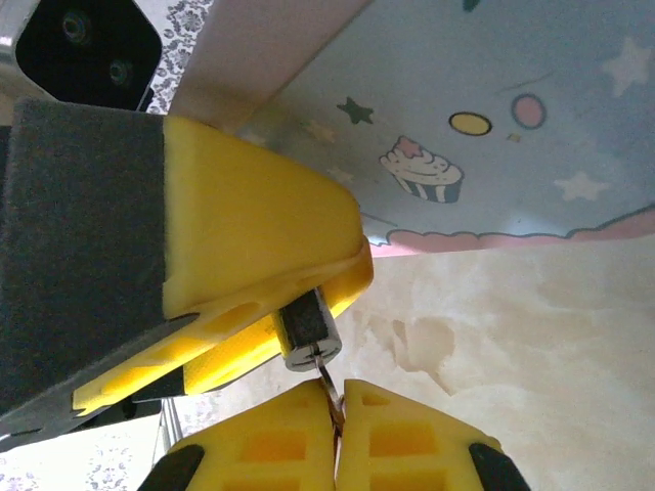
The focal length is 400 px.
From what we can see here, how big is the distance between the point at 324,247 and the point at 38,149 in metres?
0.054

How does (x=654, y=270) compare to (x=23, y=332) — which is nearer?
(x=23, y=332)

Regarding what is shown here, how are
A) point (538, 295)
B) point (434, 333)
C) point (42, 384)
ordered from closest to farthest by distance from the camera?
point (42, 384)
point (538, 295)
point (434, 333)

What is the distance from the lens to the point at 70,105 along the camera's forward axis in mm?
73

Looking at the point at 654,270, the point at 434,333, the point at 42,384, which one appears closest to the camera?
the point at 42,384

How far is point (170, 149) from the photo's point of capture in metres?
0.069

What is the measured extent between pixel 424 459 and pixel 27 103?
93 millimetres

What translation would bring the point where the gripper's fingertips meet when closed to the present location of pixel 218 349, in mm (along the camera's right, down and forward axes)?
(-29, -9, 12)

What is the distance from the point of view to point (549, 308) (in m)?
0.126

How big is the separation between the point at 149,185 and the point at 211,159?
0.037ft

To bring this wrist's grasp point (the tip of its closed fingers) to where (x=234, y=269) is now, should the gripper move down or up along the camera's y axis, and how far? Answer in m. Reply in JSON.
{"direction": "up", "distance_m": 0.032}

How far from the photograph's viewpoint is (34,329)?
2.49 inches

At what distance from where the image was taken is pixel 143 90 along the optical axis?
0.143 metres

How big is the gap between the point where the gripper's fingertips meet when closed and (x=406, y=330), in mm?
97

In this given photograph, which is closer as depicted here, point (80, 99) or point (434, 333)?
point (80, 99)

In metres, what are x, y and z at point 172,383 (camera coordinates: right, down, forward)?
(-0.042, 0.036, 0.109)

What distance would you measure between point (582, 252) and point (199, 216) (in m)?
0.111

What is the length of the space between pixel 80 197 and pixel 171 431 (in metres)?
0.652

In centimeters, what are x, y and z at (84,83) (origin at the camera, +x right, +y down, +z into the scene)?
(-7.3, -5.0, 12.0)

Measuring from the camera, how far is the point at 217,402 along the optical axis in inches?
17.01

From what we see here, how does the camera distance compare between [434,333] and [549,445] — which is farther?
[434,333]

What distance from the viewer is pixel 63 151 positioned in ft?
0.232

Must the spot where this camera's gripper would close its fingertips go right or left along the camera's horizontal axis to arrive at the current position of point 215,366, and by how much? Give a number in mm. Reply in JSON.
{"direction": "left", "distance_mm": 30}

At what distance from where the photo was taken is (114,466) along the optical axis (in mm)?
691

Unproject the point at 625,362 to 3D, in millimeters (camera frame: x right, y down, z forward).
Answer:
(79, 30, 105)

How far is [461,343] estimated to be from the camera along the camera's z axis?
0.507 feet

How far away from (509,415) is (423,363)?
44mm
